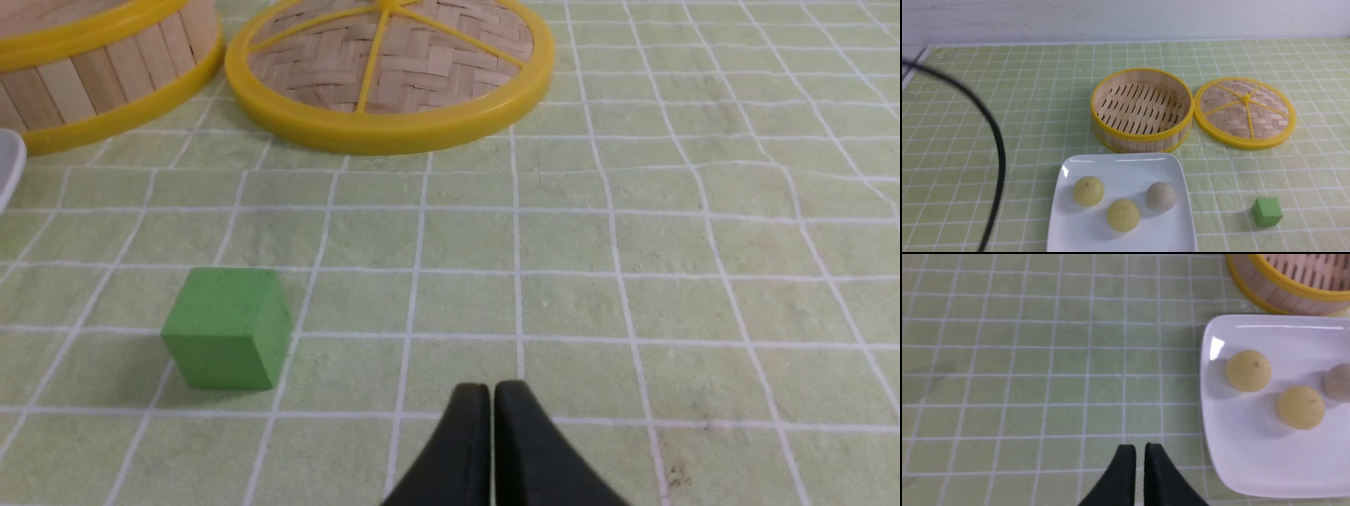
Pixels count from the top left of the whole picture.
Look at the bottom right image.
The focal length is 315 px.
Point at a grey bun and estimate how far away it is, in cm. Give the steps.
Pixel: (1337, 382)
Edges: (1335, 365), (1335, 400)
Apparent size = 400 - 365 = 35 px
Actual size ≈ 4.5 cm
Distance from the camera = focal length * actual size / apparent size = 315 * 4.5 / 35 = 40.5 cm
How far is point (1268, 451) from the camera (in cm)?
38.7
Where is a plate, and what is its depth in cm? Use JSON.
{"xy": [1251, 471], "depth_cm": 37.7}
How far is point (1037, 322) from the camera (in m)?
0.431
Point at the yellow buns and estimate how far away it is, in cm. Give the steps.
Pixel: (1248, 370)
Edges: (1248, 349), (1248, 392)
Apparent size = 392 - 349 = 43 px
Actual size ≈ 5.5 cm
Distance from the camera = focal length * actual size / apparent size = 315 * 5.5 / 43 = 40.3 cm
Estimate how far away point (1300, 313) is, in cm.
44.6
